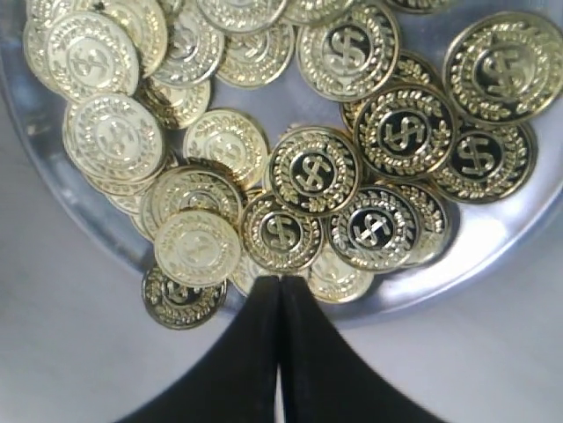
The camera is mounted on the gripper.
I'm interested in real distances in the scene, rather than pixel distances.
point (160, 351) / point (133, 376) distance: 2.5 centimeters
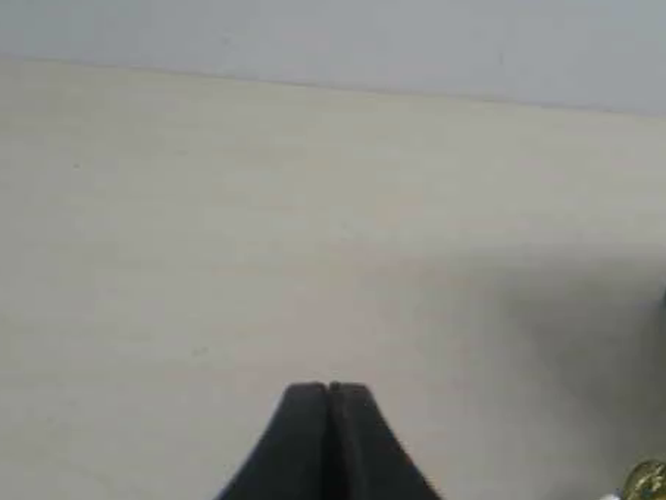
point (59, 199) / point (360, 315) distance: 21.1 centimeters
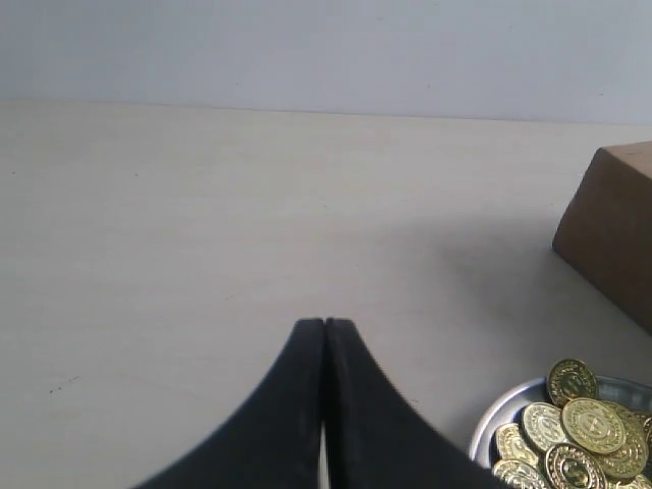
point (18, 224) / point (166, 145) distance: 18.2 centimeters
